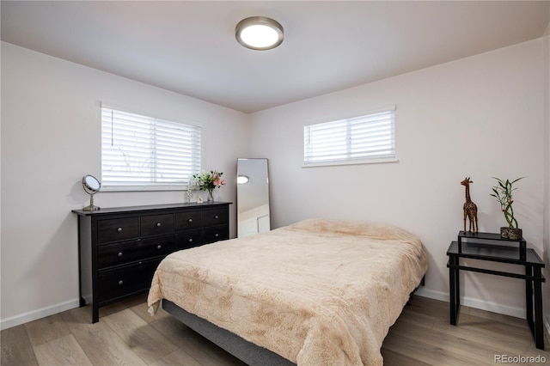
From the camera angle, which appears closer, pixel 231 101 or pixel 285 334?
pixel 285 334

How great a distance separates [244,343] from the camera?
1560 millimetres

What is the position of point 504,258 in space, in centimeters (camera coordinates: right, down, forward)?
(182, 60, 205)

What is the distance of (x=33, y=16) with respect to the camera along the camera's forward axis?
1.95 m

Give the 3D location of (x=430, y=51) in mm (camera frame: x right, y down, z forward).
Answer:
(1510, -1269, 2506)

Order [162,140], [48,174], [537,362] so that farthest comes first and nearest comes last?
[162,140] → [48,174] → [537,362]

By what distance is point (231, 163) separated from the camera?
435cm

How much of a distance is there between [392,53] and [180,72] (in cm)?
224

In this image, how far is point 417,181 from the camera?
9.57ft

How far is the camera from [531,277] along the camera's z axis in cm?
193

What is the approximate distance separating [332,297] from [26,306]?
2823 mm

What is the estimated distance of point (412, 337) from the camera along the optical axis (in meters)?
2.09

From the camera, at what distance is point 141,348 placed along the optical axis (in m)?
1.97

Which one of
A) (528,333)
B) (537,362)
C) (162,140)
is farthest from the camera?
(162,140)

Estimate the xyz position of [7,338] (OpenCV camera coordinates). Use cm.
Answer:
(-217, 126, 210)

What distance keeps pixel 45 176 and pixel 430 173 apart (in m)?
3.94

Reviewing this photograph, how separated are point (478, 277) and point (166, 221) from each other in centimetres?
332

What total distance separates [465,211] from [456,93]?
1.23 metres

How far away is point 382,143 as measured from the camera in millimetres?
3189

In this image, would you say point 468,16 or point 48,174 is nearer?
point 468,16

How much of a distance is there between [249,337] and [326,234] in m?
1.86

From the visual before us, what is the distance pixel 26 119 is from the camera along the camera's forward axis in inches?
94.8
